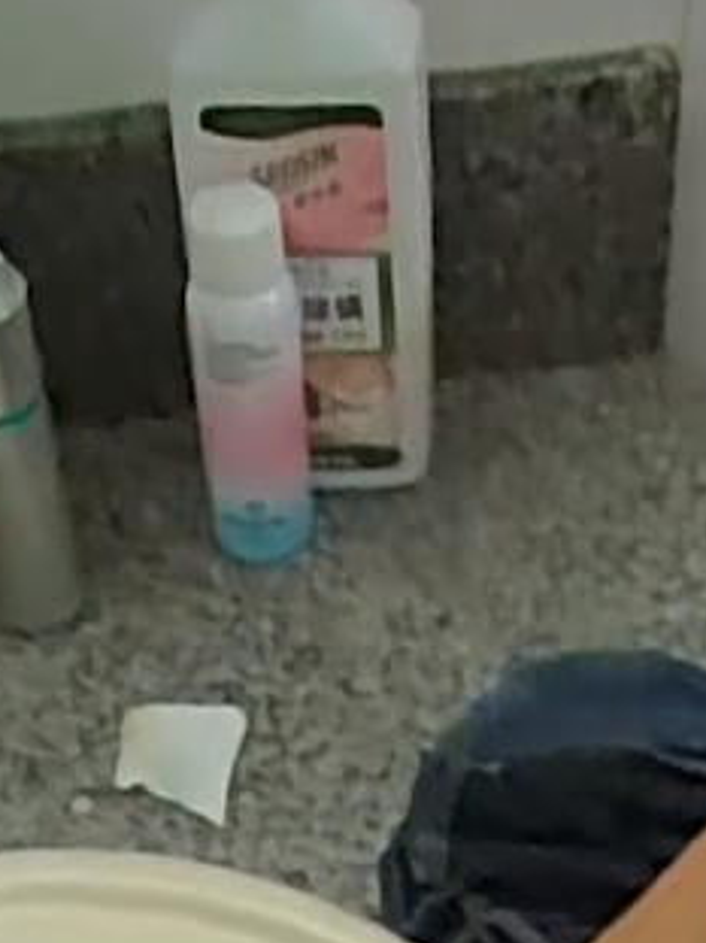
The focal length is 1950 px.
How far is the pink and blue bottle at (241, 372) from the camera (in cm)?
80.6
